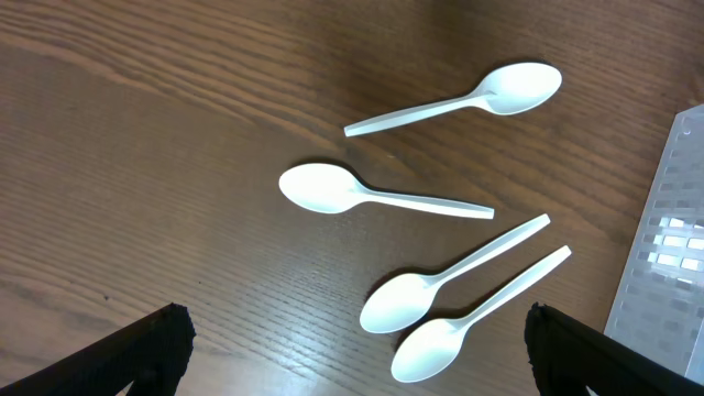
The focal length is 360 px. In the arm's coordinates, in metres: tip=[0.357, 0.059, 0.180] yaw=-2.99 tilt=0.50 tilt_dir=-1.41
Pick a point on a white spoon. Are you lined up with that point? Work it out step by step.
White spoon: pixel (323, 188)
Spot straight below the gripper: (354, 250)
Error right in the image ≈ -0.024 m
Error up in the image ≈ 0.048 m
Image right, in the arm's axes = (cos(yaw), sin(yaw)) = (cos(-2.99), sin(-2.99)) = (-0.989, -0.151)
Image up, in the arm's axes = (-sin(yaw), cos(yaw)) = (0.151, -0.989)
Move = error right × image right + error up × image up = -0.024 × (-0.989, -0.151) + 0.048 × (0.151, -0.989) = (0.031, -0.044) m
Goal = tip + move = (0.357, 0.059) + (0.031, -0.044) = (0.388, 0.015) m
Length of the move = √(0.031² + (-0.044)²) = 0.054 m
Lined up (within 0.02 m)? 0.054 ≥ 0.02, so no
